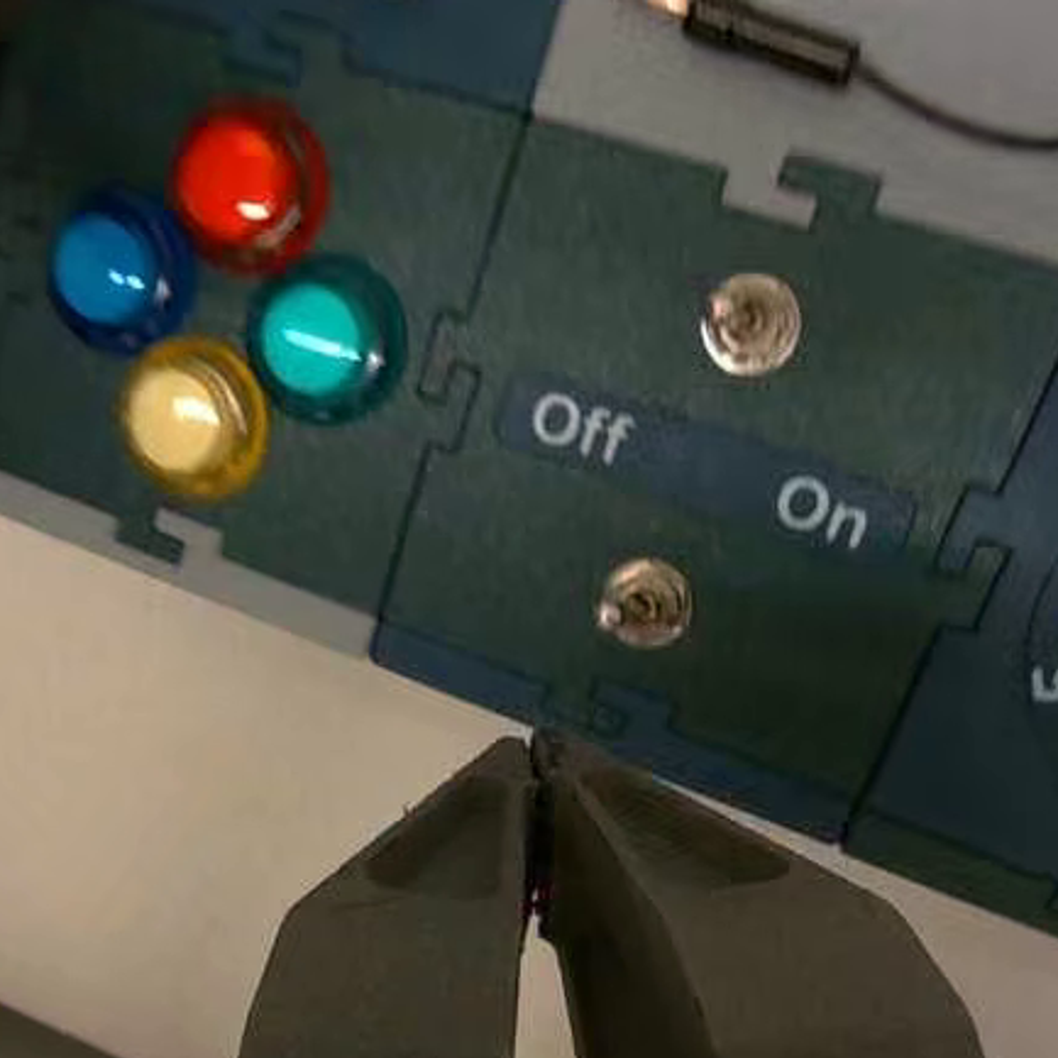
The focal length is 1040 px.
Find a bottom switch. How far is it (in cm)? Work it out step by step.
Pixel: (643, 602)
Edges: (601, 589), (689, 618)
Apparent span = sqrt((689 - 601)^2 + (618 - 589)^2) = 93 px
Actual span: about 1.7 cm
Distance = focal length * actual span / apparent span = 1040 * 1.7 / 93 = 19.0 cm
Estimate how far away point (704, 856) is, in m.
0.094
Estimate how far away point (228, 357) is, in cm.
21.0
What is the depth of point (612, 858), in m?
0.095
